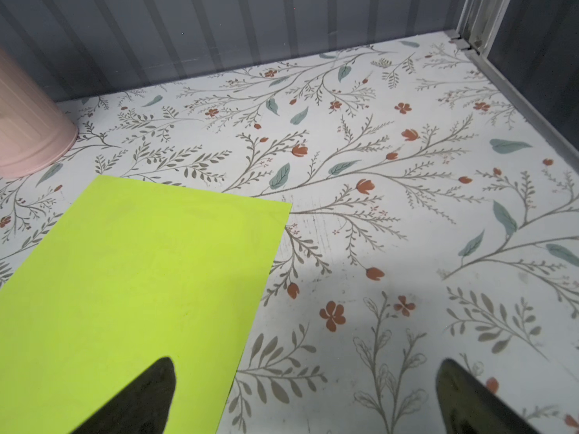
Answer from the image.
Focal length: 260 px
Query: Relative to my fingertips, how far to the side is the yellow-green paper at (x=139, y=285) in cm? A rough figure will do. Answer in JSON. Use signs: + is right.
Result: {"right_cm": -13}
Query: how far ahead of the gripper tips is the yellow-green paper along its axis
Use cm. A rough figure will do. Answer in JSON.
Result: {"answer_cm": 9}
